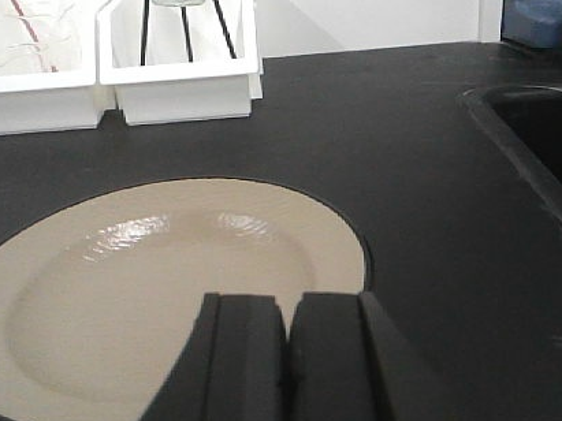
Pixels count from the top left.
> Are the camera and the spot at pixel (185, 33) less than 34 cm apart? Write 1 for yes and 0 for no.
0
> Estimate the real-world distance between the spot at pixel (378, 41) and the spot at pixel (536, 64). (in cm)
20.7 cm.
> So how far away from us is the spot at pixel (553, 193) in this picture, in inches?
20.0 in.
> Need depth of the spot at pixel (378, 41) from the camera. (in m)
0.876 m.
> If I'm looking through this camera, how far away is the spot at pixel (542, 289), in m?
0.408 m.
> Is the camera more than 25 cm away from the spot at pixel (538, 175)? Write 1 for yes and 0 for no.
1
